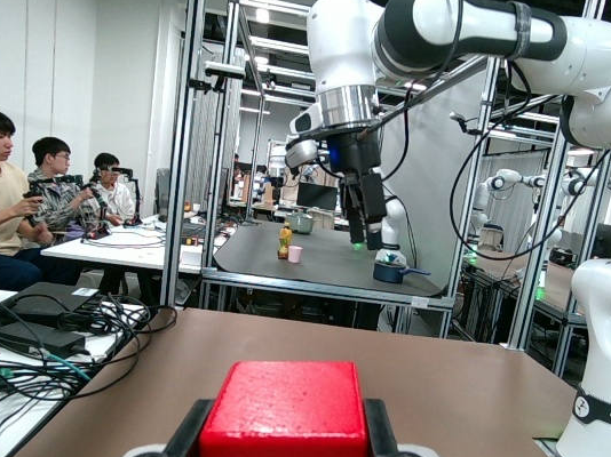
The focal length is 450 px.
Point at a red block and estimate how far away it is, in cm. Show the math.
Location: (283, 438)
Edges: (200, 443), (366, 443)
Size in pixels = 366 − 200 = 166 px
Real size ≈ 4.7 cm
Distance from the camera = focal length × real size ÷ size in pixels = 450 × 4.7 ÷ 166 = 12.7 cm
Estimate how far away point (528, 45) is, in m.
0.600
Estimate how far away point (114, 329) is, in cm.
116.0
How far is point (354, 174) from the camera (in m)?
0.674
